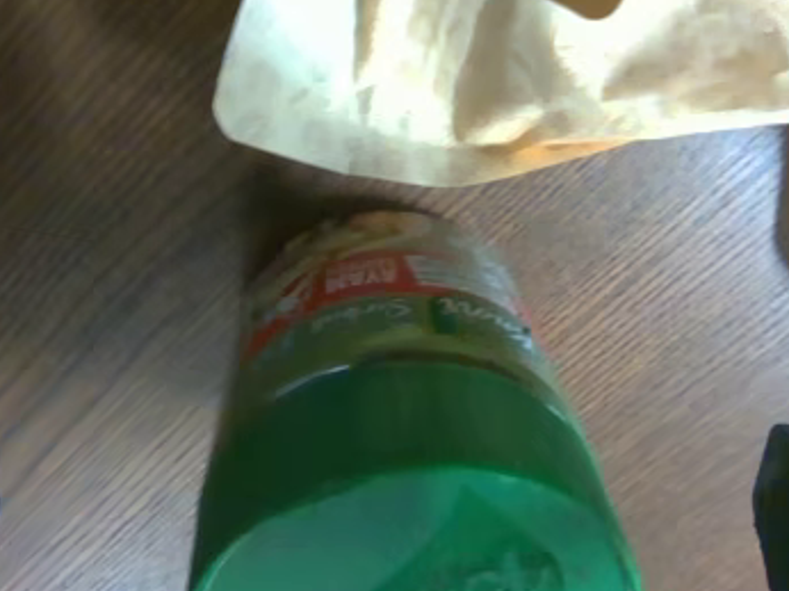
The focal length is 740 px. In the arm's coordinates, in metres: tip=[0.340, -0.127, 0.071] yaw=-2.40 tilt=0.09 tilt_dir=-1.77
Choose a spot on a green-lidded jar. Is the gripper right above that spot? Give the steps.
Green-lidded jar: at (402, 489)
Where the gripper would land: (377, 461)
Offset right in the image: about 0.004 m
Offset up in the image: about -0.001 m
Image right, in the arm's axes = (cos(yaw), sin(yaw)) = (cos(-2.40), sin(-2.40)) = (-0.737, -0.675)
Image up, in the arm's axes = (-sin(yaw), cos(yaw)) = (0.675, -0.737)
Move = offset right * image right + offset up * image up = 0.004 * (-0.737, -0.675) + (-0.001) * (0.675, -0.737) = (-0.004, -0.002) m
New position = tip + move = (0.340, -0.127) + (-0.004, -0.002) = (0.336, -0.129) m
Length of the move = sqrt((-0.004)^2 + (-0.002)^2) = 0.004 m
Lined up (within 0.02 m)? 0.004 < 0.02, so yes
